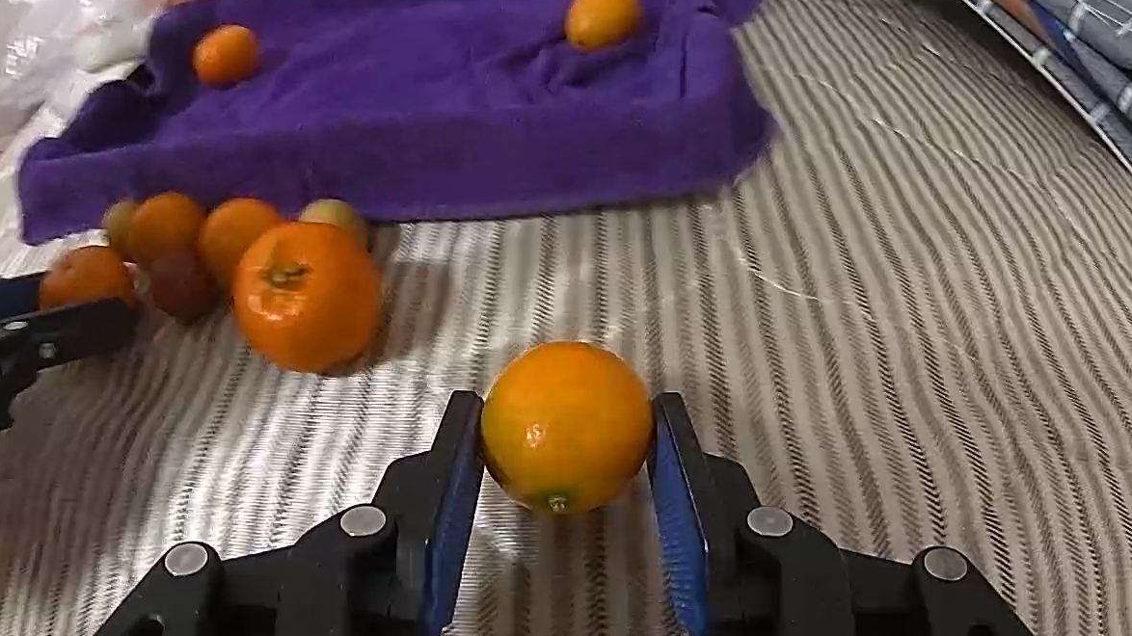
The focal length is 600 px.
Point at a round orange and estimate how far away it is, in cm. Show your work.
Pixel: (567, 412)
Edges: (480, 427), (651, 427)
Size in the image = 651 - 480 = 171 px
Physical size: about 3.1 cm
Depth = focal length * physical size / size in the image = 600 * 3.1 / 171 = 10.9 cm
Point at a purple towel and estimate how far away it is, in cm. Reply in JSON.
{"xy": [417, 87], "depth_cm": 26.5}
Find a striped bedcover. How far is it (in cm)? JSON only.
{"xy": [937, 322], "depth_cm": 15.3}
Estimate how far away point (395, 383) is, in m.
0.158
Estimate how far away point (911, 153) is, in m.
0.209
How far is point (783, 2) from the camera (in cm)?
32.2
